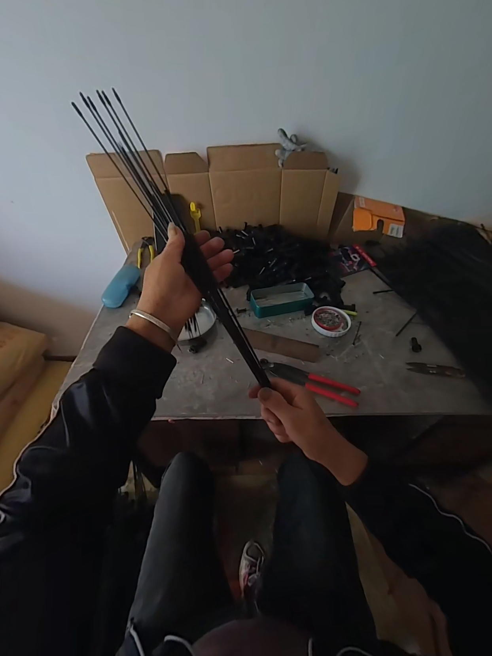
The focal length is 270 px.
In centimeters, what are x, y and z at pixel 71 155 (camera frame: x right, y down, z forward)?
(-66.4, -65.7, 102.3)

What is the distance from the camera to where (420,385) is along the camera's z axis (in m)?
0.552

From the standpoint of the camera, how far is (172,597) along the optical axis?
46.4cm

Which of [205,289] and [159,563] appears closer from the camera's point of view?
[205,289]

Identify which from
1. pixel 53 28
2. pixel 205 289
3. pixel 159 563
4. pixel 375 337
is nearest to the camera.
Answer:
pixel 205 289

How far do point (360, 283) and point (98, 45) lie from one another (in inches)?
41.15

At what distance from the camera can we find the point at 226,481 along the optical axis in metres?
1.108

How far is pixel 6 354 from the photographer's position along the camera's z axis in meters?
1.051

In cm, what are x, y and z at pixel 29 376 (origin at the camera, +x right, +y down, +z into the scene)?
(-90.4, 20.4, 112.1)

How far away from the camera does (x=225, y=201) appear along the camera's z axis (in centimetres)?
82.6

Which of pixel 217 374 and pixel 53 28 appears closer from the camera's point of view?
pixel 217 374

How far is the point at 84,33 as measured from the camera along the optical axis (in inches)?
30.34

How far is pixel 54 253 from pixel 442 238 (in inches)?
59.98

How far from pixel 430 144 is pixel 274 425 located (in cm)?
123.8

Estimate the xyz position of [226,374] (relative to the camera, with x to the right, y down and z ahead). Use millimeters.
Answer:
(-39, 95, 548)

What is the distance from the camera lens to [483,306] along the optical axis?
0.751m

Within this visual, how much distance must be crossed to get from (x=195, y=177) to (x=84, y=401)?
719 millimetres

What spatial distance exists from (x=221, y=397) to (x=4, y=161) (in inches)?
46.41

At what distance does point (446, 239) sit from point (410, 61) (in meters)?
0.725

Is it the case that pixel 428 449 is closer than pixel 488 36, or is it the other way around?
pixel 488 36

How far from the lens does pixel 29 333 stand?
1152mm

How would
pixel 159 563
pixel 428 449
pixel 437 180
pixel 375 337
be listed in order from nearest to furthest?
pixel 159 563 < pixel 375 337 < pixel 437 180 < pixel 428 449

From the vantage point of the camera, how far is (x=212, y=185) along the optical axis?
0.788m
